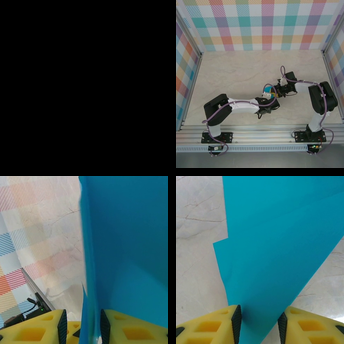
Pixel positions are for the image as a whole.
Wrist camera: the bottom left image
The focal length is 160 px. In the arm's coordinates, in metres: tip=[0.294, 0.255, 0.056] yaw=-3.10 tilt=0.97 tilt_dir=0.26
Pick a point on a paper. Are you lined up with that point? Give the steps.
Paper: pixel (148, 239)
Going straight down, the gripper lands at: (137, 282)
Offset right in the picture ≈ 0.001 m
Offset up in the picture ≈ 0.036 m
Picture right, in the arm's axes = (cos(yaw), sin(yaw)) = (cos(-3.10), sin(-3.10)) = (-0.999, -0.042)
Picture up, in the arm's axes = (-sin(yaw), cos(yaw)) = (0.042, -0.999)
Move = offset right × picture right + offset up × picture up = 0.001 × (-0.999, -0.042) + 0.036 × (0.042, -0.999) = (0.001, -0.036) m
Target = tip + move = (0.294, 0.255) + (0.001, -0.036) = (0.295, 0.219) m
Distance to move = √(0.001² + (-0.036)²) = 0.036 m
Lined up (within 0.02 m)? 0.036 ≥ 0.02, so no
